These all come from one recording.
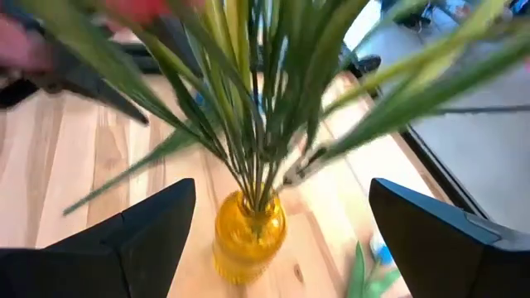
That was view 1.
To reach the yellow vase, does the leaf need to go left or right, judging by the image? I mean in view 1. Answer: left
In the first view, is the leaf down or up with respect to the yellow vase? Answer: down
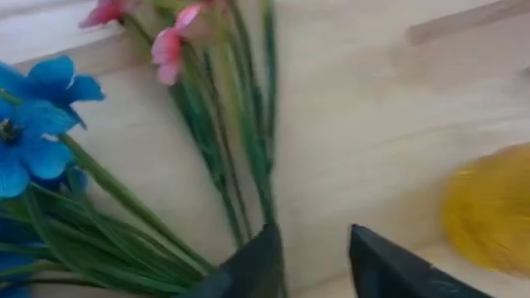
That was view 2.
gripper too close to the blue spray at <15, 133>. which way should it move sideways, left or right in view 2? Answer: right
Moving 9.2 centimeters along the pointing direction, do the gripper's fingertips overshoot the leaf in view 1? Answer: no
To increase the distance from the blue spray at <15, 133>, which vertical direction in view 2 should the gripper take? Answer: down
